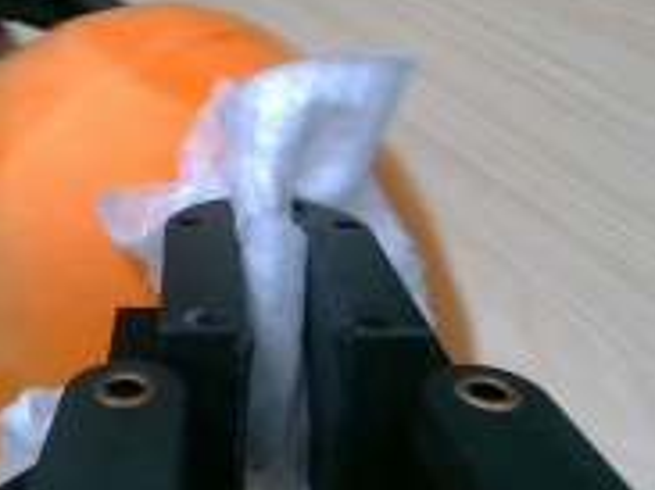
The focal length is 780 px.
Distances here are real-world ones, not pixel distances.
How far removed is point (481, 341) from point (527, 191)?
72 millimetres

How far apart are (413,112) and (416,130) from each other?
0.43 inches

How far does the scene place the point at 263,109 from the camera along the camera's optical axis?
0.100 m

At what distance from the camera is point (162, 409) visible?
0.063 metres

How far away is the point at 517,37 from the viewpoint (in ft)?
1.209

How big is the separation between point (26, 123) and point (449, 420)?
8.3 cm

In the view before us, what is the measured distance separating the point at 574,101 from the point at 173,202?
0.267 metres

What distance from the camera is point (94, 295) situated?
4.30 inches

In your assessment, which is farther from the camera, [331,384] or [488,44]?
[488,44]

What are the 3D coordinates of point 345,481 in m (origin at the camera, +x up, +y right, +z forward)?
(-0.023, 0.001, 0.078)

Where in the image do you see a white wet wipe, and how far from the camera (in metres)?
[295, 144], 0.104 metres

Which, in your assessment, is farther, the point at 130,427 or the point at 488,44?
the point at 488,44

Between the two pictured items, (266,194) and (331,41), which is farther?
(331,41)

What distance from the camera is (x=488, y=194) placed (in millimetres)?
297

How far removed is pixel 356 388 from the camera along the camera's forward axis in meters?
0.076

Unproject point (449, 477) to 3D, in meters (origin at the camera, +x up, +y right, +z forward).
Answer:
(-0.018, 0.009, 0.065)

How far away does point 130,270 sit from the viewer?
0.110m

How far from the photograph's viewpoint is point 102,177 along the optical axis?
0.358 ft
